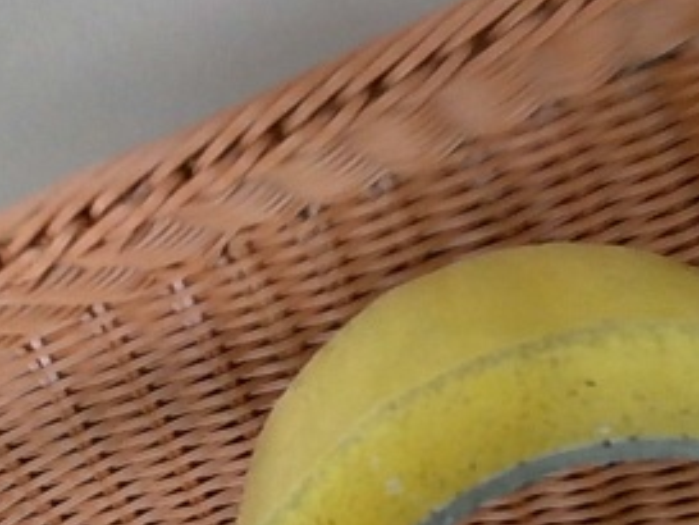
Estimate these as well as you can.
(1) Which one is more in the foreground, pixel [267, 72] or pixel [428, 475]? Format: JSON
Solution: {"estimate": "pixel [428, 475]"}
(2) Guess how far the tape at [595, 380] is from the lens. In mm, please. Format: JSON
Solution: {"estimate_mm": 114}
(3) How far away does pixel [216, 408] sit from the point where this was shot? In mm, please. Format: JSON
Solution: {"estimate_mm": 278}
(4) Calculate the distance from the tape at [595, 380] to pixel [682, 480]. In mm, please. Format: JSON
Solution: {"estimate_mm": 182}
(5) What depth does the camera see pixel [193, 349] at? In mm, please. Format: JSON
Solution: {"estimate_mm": 270}
